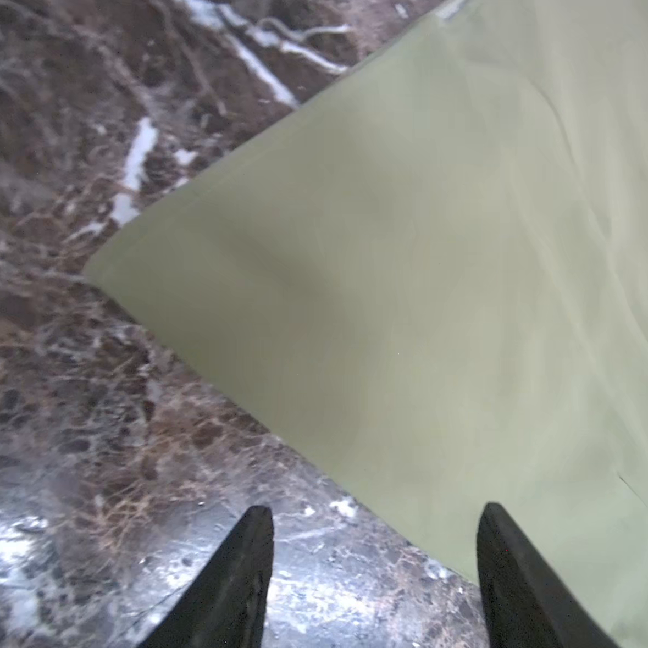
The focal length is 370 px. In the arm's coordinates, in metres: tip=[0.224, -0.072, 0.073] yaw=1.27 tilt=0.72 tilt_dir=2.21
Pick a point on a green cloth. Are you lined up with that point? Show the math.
Green cloth: at (452, 275)
Where the gripper would land, going straight down: (293, 463)
Offset right in the picture ≈ 0.083 m
Offset up in the picture ≈ 0.081 m
Picture right, in the arm's axes = (cos(yaw), sin(yaw)) = (cos(1.27), sin(1.27)) = (0.296, 0.955)
Picture up, in the arm's axes = (-sin(yaw), cos(yaw)) = (-0.955, 0.296)
Move = offset right · picture right + offset up · picture up = 0.083 · (0.296, 0.955) + 0.081 · (-0.955, 0.296) = (-0.053, 0.103) m
New position = tip + move = (0.224, -0.072) + (-0.053, 0.103) = (0.171, 0.031) m
Length of the move = √((-0.053)² + 0.103²) = 0.116 m
Lined up (within 0.02 m)? 0.116 ≥ 0.02, so no
